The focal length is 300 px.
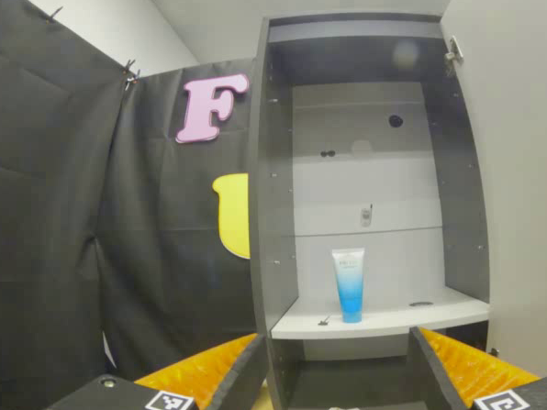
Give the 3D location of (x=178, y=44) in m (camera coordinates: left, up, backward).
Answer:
(1.000, 1.681, -2.308)

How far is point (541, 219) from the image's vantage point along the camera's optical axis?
8.79 inches

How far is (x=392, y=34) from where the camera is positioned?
45.2 centimetres

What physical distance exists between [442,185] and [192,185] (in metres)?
0.82

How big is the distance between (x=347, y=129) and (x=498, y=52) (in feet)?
1.59

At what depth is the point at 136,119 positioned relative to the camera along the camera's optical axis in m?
1.15

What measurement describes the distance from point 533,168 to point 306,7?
2.49 meters

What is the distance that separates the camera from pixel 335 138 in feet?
2.41

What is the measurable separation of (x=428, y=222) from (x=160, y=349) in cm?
107.0

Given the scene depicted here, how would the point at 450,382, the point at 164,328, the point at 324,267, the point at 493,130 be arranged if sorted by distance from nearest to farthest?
the point at 450,382, the point at 493,130, the point at 324,267, the point at 164,328

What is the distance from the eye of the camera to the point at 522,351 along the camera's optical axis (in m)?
0.22

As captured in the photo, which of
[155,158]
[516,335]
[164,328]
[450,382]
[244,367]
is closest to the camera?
[450,382]

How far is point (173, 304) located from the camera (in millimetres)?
967

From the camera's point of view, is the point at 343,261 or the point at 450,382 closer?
the point at 450,382

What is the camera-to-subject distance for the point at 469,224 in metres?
0.45

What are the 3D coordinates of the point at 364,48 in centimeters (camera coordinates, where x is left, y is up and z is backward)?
(-17.8, 38.4, -52.3)

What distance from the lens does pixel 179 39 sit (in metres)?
2.30

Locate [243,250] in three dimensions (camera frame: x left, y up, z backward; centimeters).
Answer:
(9.9, -16.6, -93.2)

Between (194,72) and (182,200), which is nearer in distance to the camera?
(182,200)

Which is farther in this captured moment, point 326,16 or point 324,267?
point 324,267

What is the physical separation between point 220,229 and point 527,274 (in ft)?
2.86

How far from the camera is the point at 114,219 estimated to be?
1036mm

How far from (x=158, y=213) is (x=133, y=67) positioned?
936 millimetres
